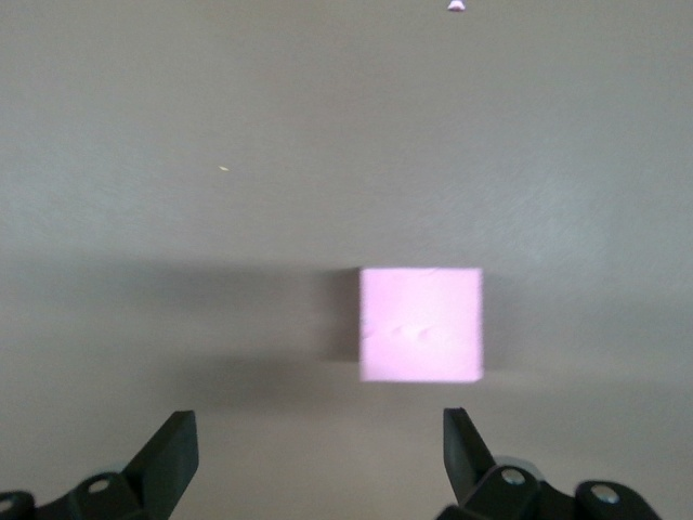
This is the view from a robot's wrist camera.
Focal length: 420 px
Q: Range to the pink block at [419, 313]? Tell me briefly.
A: Roughly 0.223 meters.
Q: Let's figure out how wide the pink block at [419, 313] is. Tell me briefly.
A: Close to 0.063 meters.
